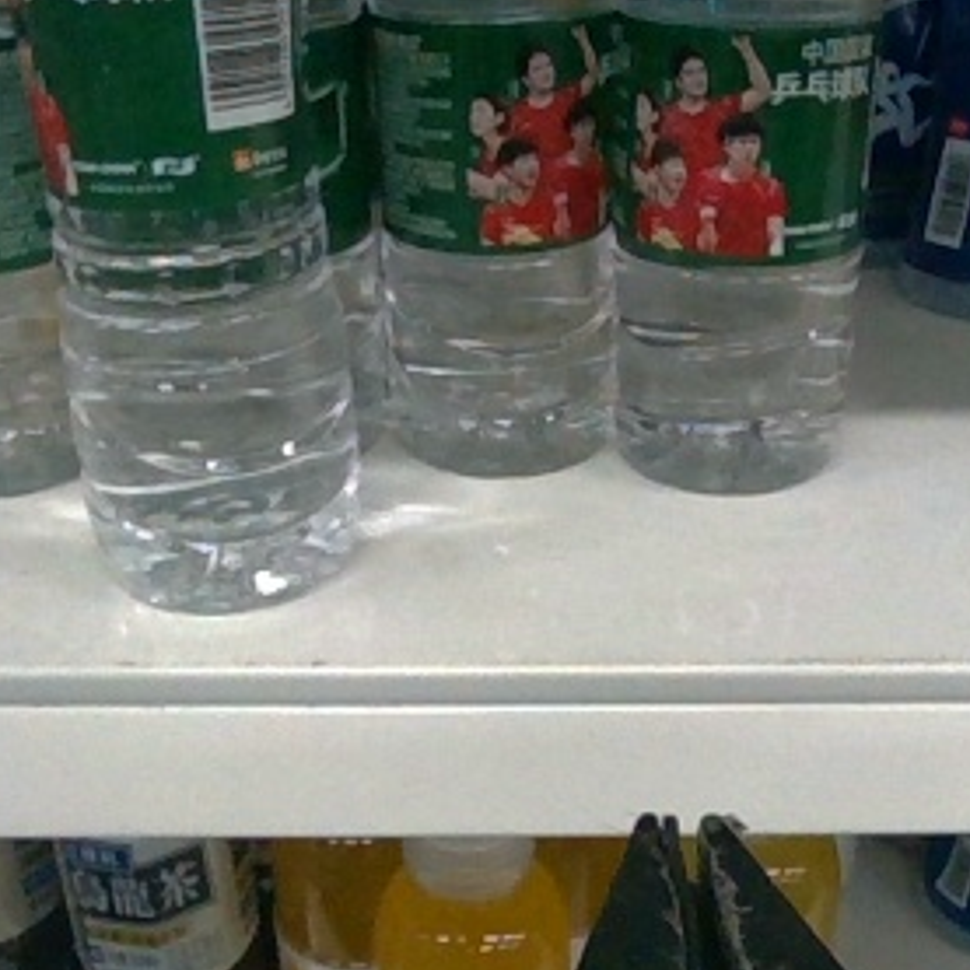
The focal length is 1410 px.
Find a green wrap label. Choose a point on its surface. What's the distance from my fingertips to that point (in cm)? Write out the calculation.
Where the fingertips would meet: at (663, 865), depth: about 10.1 cm
Green wrap label: at (488, 110), depth: about 32.4 cm
Ahead = object depth - fingertip depth = 32.4 - 10.1 = 22.3 cm
Right of the fingertips: about -2.1 cm
Down from the fingertips: about -12.5 cm
Total distance = sqrt(ahead^2 + right^2 + down^2) = sqrt(22.3^2 + (-2.1)^2 + (-12.5)^2) = 25.7 cm
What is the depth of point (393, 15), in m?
0.32
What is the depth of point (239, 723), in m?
0.29
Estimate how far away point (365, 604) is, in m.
0.32
